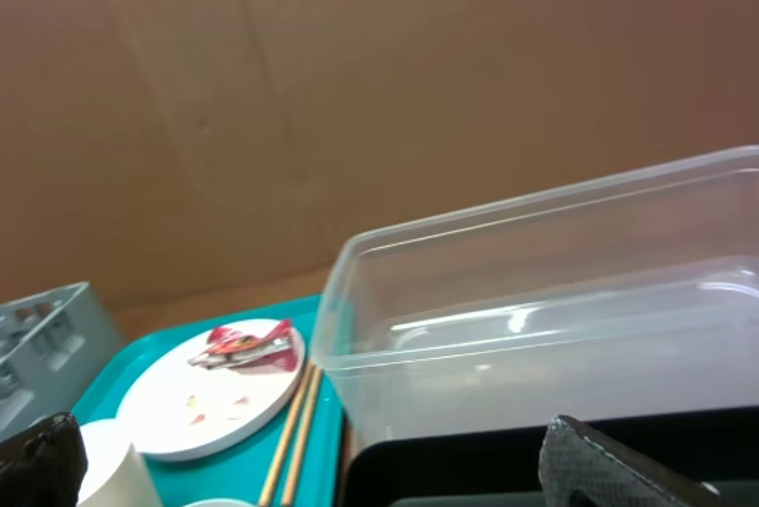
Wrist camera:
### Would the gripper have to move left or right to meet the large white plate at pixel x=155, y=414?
left

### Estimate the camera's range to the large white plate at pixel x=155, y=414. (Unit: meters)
around 0.465 meters

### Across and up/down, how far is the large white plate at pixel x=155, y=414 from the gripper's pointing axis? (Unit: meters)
left 0.152 meters / down 0.255 meters

